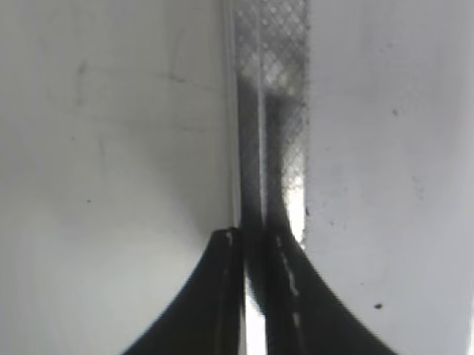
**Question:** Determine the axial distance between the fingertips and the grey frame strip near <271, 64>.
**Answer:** The grey frame strip near <271, 64>: 1.2 centimeters.

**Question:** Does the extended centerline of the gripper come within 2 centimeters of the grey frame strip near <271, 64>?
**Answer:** No.

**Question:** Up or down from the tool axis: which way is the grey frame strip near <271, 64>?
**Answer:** Move up.

